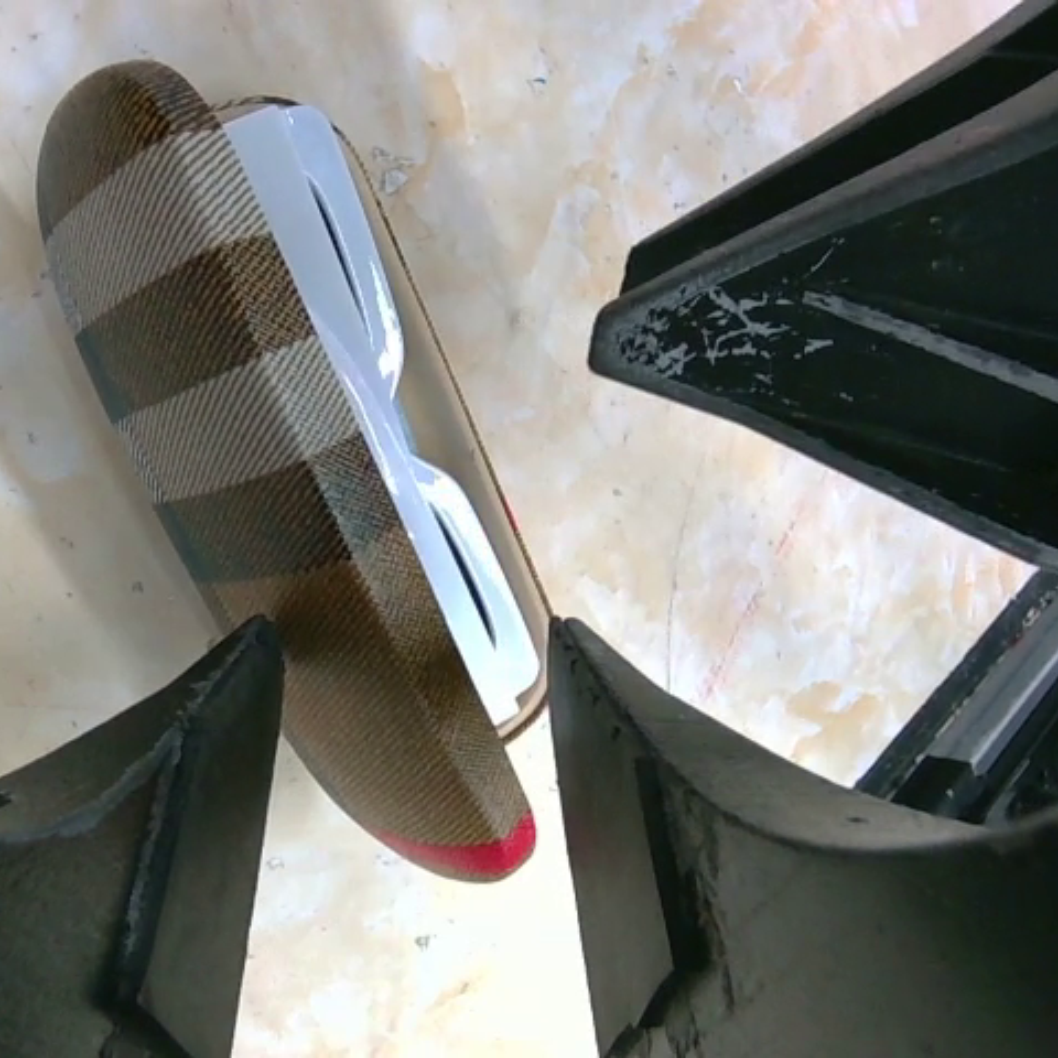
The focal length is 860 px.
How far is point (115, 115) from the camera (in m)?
0.125
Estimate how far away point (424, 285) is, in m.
0.225
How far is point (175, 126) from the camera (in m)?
0.121
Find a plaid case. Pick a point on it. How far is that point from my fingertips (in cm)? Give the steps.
Where the fingertips would meet: at (415, 641), depth ≈ 14.9 cm
Plaid case: at (219, 391), depth ≈ 13.1 cm
Forward = object depth − fingertip depth = 13.1 − 14.9 = -1.8 cm
Right of the fingertips ≈ -3.0 cm
Down from the fingertips ≈ -4.0 cm
Total distance = √(forward² + right² + down²) = √((-1.8)² + (-3.0)² + (-4.0)²) = 5.3 cm
